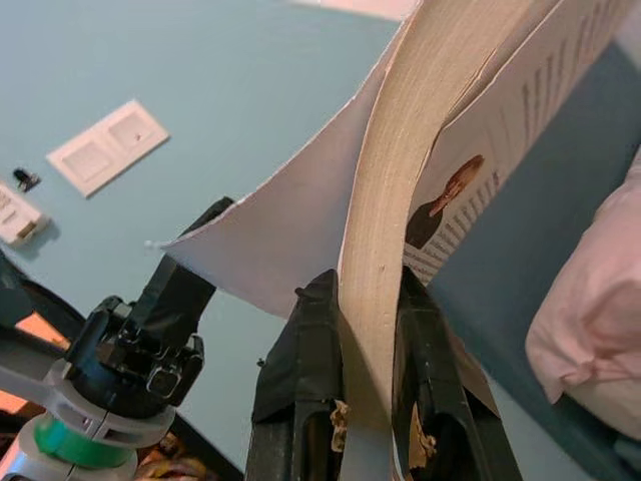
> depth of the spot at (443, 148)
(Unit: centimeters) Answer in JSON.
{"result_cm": 10.4}
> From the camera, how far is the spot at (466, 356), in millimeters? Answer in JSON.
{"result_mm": 73}
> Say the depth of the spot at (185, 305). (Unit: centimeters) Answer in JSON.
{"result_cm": 22.5}
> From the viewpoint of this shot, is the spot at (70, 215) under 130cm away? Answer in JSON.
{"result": true}
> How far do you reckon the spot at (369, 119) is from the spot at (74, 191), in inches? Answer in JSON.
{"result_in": 26.2}
